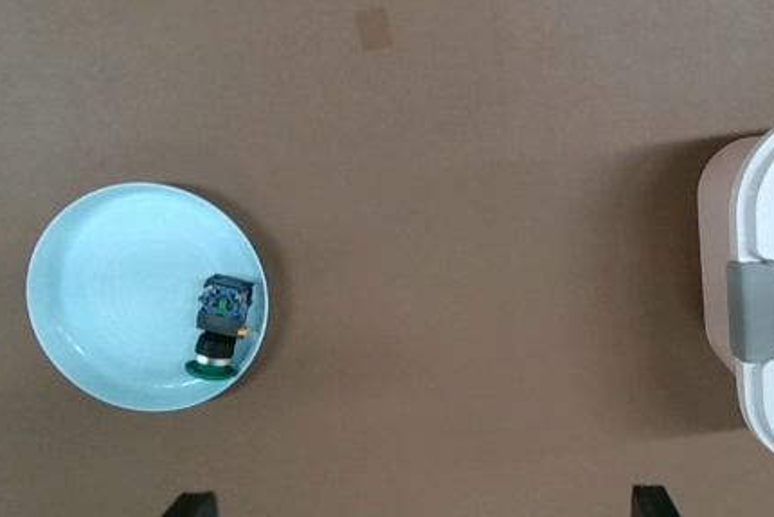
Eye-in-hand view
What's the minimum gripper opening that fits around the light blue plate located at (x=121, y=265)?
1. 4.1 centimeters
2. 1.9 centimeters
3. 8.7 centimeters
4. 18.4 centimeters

4

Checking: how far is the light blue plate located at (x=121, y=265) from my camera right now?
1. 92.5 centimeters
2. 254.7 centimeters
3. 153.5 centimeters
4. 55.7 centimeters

4

